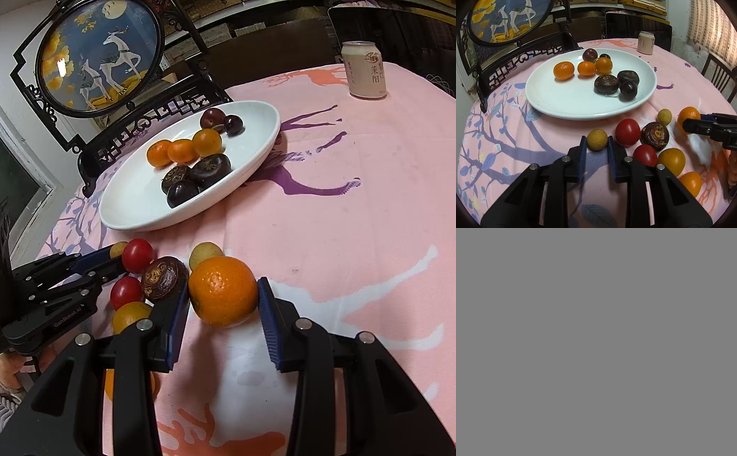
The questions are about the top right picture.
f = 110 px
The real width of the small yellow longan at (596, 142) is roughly two centimetres.
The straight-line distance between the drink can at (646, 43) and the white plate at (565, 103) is thirty-seven centimetres.
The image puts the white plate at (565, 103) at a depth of seventeen centimetres.
